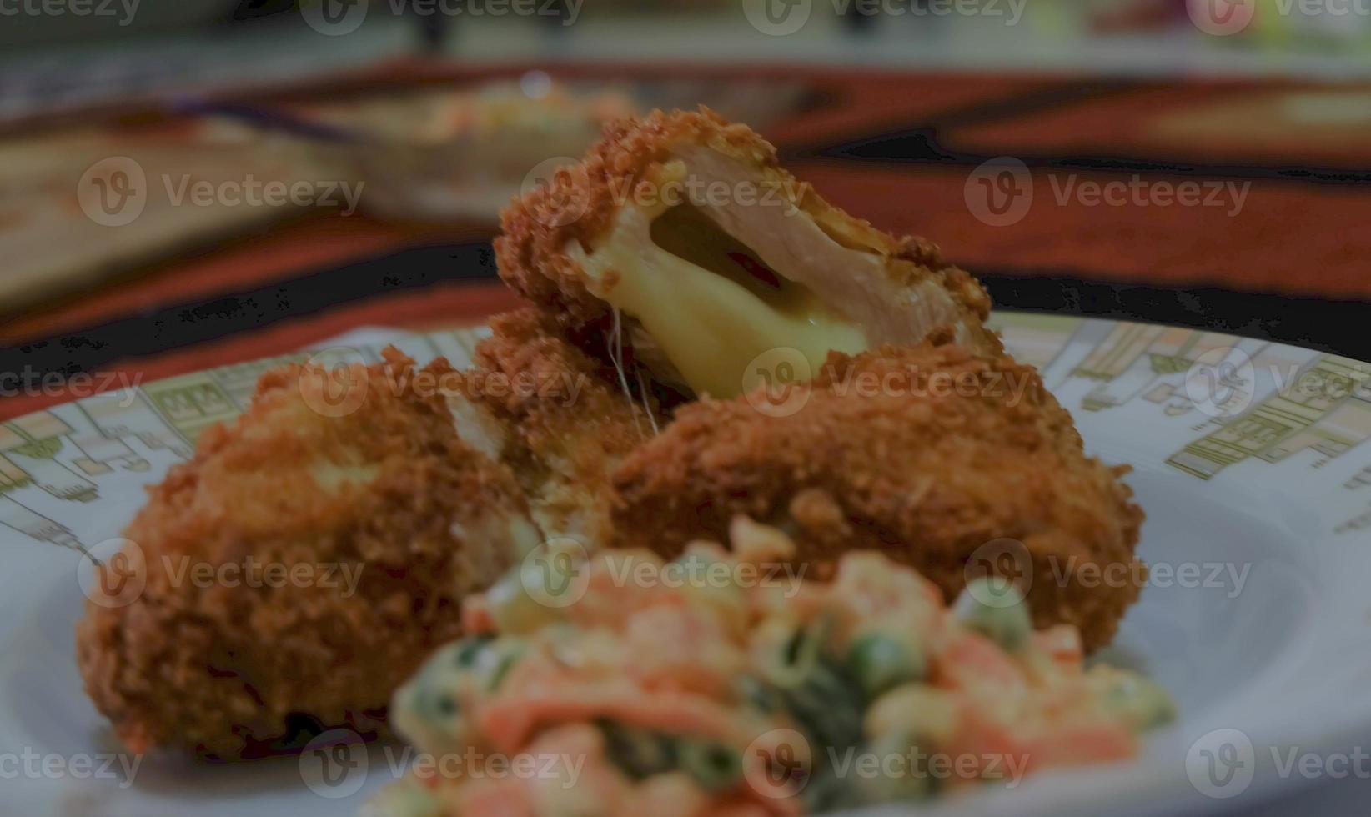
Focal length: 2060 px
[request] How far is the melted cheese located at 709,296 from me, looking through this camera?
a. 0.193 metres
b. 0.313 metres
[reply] b
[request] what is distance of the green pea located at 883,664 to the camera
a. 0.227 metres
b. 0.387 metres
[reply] a
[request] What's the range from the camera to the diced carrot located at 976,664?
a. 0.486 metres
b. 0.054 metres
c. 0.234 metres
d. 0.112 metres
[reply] c
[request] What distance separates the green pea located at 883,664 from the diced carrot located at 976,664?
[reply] 0.013 metres
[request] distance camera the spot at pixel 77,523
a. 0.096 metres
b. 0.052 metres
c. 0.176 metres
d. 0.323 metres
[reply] d
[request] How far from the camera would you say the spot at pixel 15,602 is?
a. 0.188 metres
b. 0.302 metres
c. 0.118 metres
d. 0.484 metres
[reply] b
